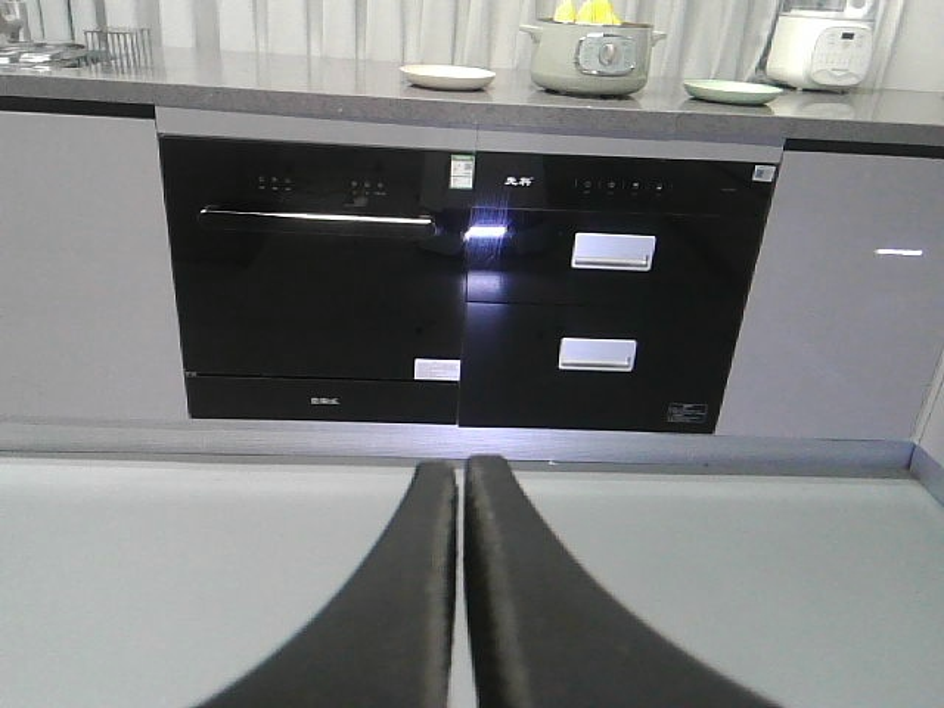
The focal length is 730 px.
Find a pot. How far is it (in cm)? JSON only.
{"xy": [587, 59], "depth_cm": 139.2}
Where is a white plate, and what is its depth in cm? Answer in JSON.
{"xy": [450, 80], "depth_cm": 140.5}
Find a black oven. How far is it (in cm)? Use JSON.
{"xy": [359, 283], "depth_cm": 147.6}
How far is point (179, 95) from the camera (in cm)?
130.8
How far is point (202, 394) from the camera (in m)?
1.574
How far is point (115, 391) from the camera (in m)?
1.563
